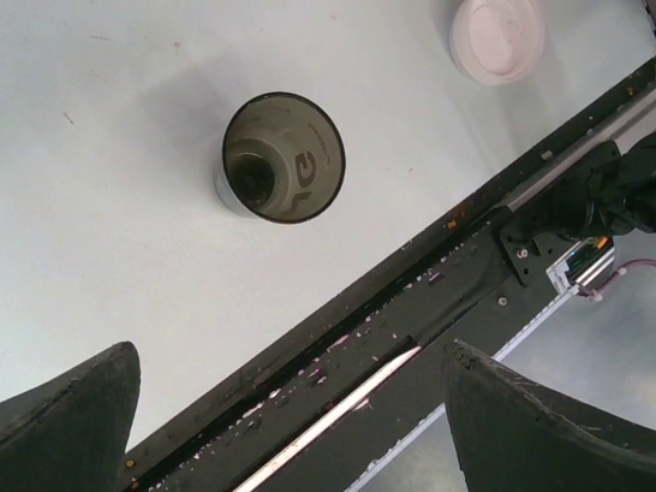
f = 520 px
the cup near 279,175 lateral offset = Left by 1.1 cm
